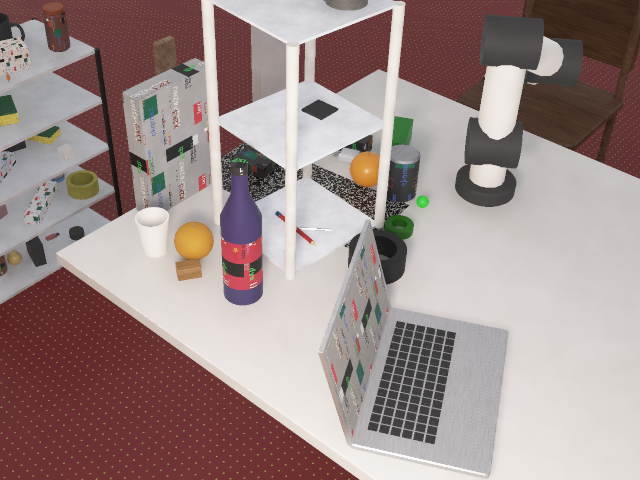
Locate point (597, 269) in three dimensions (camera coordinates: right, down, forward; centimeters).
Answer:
(56.6, 6.0, 179.3)

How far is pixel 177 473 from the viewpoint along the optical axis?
229.9 cm

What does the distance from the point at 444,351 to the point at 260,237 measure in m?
0.391

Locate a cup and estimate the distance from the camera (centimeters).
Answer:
[153, 230], 172.5 centimeters

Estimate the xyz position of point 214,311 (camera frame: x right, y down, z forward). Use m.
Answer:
(-0.199, 0.135, 1.664)

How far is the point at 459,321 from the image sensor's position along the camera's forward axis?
5.399 feet

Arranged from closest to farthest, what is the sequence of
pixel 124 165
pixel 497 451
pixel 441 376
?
pixel 497 451 → pixel 441 376 → pixel 124 165

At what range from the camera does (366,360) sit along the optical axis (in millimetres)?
1507

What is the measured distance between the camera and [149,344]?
2.655 metres

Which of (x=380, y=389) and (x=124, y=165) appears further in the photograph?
(x=124, y=165)

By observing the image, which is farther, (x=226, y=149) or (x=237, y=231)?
(x=226, y=149)

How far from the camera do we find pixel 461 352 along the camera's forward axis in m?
1.584

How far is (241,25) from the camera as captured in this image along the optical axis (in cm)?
435.7

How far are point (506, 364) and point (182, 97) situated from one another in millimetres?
825

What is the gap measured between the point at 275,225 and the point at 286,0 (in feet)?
1.635

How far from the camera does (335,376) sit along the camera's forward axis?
53.16 inches

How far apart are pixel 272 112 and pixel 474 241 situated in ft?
1.650

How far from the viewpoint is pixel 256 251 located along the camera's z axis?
161.1 cm
